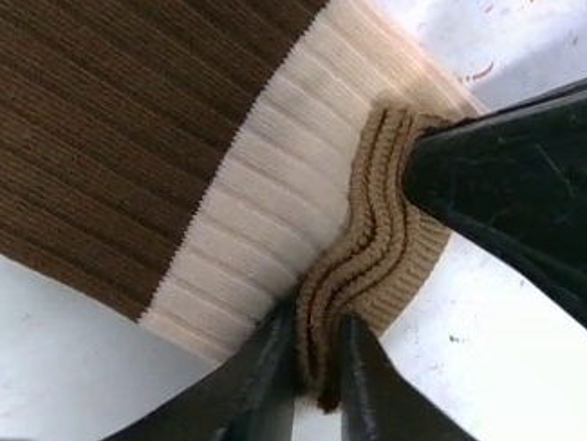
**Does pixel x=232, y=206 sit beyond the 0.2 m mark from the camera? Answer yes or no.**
No.

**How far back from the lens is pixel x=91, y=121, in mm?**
127 mm.

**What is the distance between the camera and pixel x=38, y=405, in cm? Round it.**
14 cm.

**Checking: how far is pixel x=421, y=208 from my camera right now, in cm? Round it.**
14 cm.

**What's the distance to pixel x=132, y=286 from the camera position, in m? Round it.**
0.14 m.

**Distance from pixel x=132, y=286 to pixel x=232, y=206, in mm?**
24 mm.

